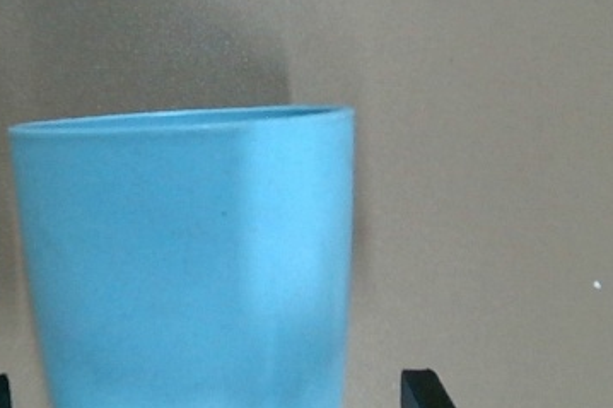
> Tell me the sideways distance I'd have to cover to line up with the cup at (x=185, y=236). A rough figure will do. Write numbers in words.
two millimetres left
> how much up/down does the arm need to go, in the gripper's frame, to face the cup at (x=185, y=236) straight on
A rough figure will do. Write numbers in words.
forty-eight millimetres up
